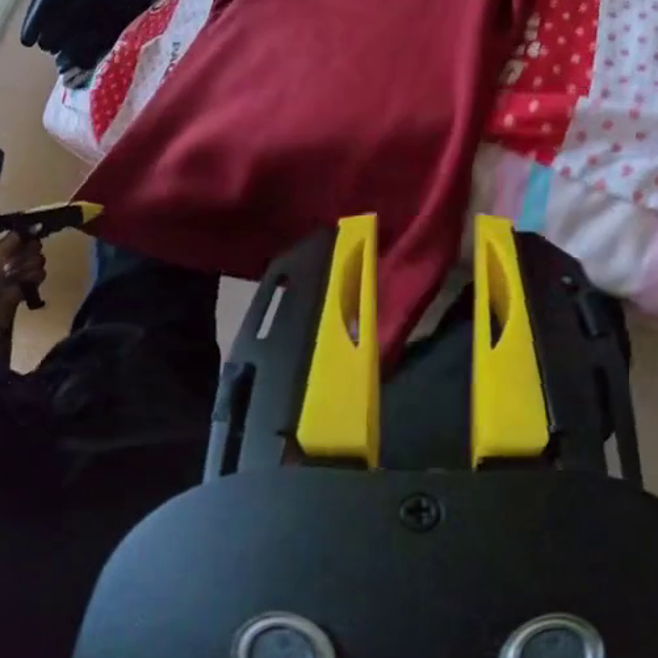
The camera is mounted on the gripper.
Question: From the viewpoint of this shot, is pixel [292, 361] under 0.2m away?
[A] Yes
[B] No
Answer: A

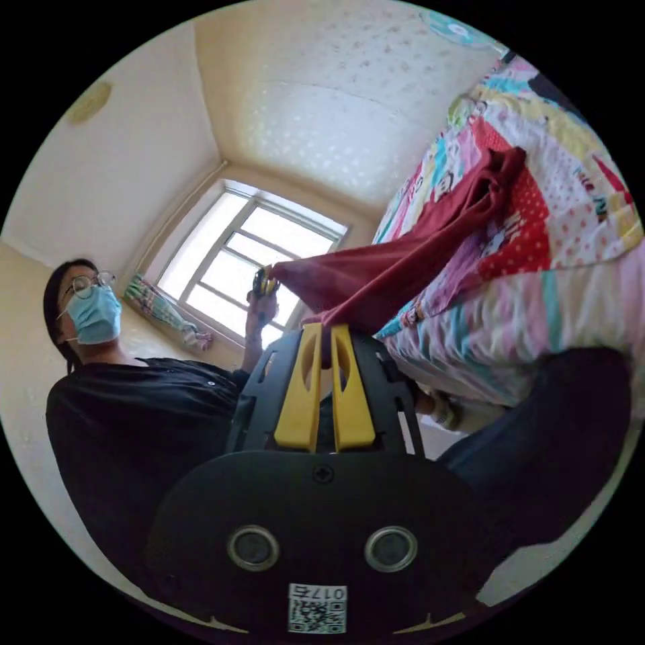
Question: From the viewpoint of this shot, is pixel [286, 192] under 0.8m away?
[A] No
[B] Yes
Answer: A

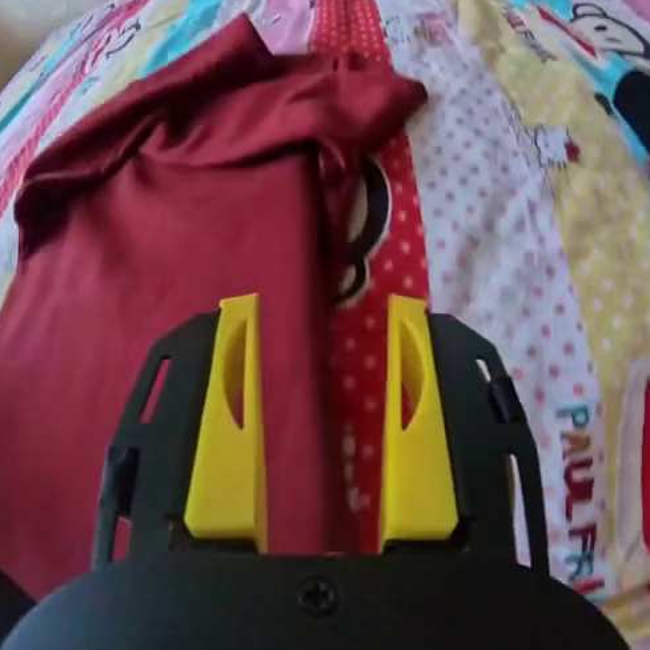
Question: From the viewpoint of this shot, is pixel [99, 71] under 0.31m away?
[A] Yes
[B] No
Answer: B

